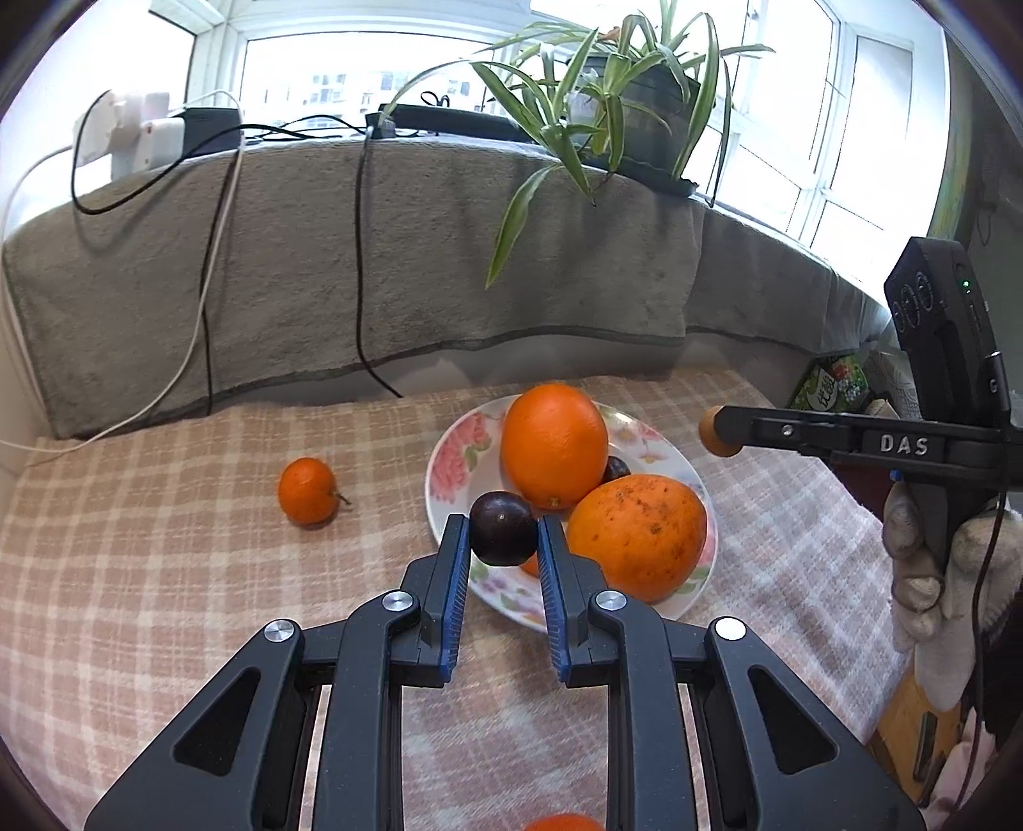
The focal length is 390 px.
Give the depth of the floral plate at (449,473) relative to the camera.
22.1cm
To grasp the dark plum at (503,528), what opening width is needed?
2.1cm
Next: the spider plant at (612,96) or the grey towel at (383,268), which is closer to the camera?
the spider plant
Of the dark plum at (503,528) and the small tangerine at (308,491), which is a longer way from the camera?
the small tangerine
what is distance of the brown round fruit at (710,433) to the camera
18.0cm
